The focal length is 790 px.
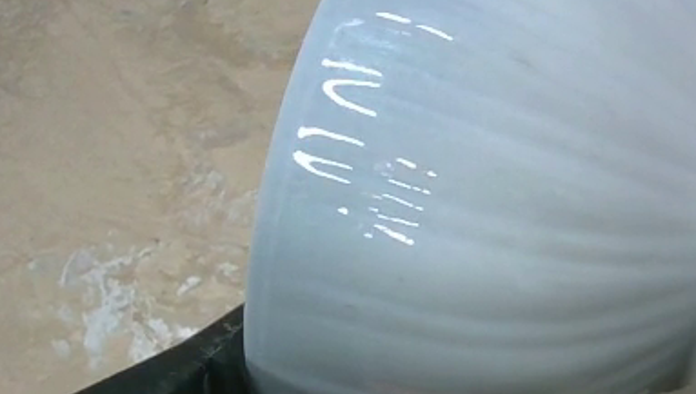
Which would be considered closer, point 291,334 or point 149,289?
point 291,334

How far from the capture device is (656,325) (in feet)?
0.32

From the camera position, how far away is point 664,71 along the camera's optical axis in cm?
9.8

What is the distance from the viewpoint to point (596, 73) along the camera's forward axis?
0.10 m

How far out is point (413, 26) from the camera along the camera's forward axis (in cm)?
9.7

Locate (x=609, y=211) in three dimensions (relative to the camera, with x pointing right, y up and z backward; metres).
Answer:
(0.032, -0.002, -0.094)

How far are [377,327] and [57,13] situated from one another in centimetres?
29.8

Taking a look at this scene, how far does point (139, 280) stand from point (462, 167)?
8.73 inches

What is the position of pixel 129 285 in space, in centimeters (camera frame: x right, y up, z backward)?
(-7.4, -3.1, -29.6)

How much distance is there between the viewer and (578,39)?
0.313 ft

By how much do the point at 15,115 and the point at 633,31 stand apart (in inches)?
11.33

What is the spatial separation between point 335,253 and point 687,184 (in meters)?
0.05

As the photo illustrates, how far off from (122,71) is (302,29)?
72 mm

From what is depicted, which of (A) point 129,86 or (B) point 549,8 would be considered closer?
(B) point 549,8

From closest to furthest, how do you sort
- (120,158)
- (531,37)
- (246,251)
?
(531,37) → (246,251) → (120,158)

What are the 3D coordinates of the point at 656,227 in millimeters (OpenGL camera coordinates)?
(39, -4, -96)

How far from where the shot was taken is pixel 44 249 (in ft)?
1.01

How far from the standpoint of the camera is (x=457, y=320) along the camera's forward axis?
9.3 centimetres

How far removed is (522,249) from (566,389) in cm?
2.0

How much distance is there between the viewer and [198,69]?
0.33m

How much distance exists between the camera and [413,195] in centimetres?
9.4

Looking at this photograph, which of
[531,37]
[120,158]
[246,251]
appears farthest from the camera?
[120,158]

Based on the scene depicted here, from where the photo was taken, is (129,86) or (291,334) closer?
(291,334)
